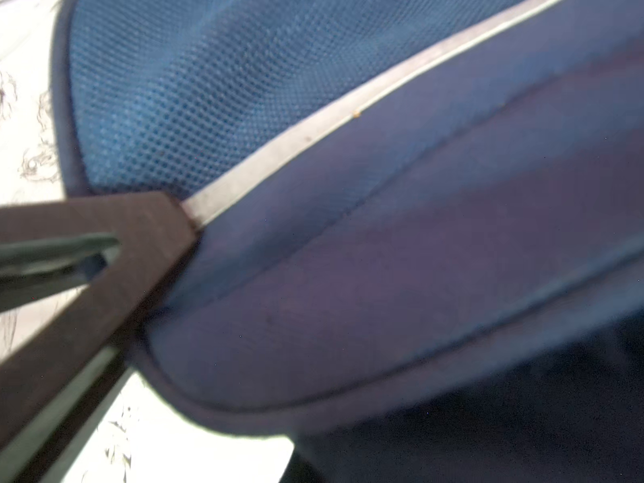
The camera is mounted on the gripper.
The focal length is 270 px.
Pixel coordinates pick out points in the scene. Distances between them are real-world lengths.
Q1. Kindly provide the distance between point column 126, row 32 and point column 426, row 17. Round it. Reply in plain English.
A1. Approximately 8 centimeters.

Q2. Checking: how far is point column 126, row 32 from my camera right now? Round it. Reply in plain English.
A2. I'd say 7 centimeters.

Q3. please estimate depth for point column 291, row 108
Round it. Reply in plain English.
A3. Depth: 7 centimeters.

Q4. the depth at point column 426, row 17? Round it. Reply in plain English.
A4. Point column 426, row 17 sits about 7 centimeters away.

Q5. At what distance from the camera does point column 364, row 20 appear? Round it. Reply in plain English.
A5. 7 centimeters or so.

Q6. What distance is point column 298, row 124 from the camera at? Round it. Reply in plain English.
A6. It's 7 centimeters away.

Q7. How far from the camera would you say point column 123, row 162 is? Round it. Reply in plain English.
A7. 7 centimeters from the camera.

